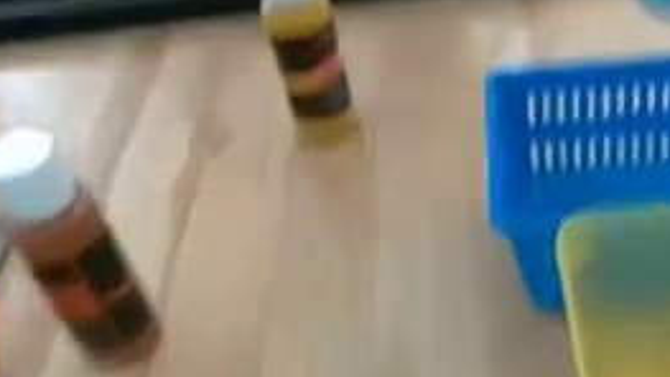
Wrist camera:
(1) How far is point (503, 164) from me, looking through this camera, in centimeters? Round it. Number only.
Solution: 33
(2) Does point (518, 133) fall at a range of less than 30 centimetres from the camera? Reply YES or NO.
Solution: NO
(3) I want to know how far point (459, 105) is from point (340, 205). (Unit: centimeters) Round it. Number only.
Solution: 10
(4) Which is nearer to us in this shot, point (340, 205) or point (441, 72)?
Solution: point (340, 205)
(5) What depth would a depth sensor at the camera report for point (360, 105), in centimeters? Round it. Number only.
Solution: 49
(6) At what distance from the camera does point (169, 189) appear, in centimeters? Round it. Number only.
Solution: 46
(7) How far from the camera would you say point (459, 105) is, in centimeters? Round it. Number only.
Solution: 47
